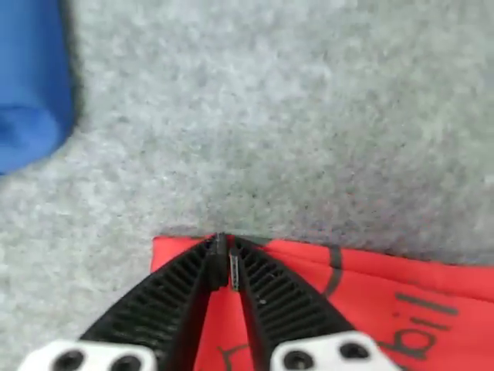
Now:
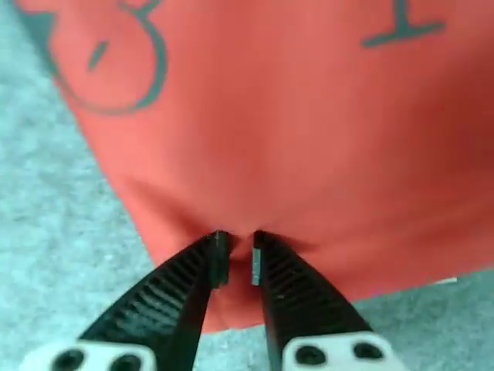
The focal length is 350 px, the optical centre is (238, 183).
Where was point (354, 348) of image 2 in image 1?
on the gripper
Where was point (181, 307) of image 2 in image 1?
on the gripper
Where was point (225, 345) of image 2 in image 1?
out of view
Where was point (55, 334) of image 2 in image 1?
out of view
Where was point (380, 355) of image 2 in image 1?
on the gripper
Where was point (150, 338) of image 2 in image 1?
on the gripper
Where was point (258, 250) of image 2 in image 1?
on the gripper
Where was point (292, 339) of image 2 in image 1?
on the gripper
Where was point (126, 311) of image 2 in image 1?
on the gripper
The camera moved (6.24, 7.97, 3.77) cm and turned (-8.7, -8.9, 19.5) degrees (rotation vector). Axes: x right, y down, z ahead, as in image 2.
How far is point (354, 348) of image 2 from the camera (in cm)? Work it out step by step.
In image 1: it moves with the camera, so can't triangulate
Estimated depth ≈ 7.5 cm
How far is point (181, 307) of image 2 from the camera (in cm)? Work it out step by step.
In image 1: it moves with the camera, so can't triangulate
Estimated depth ≈ 8.9 cm
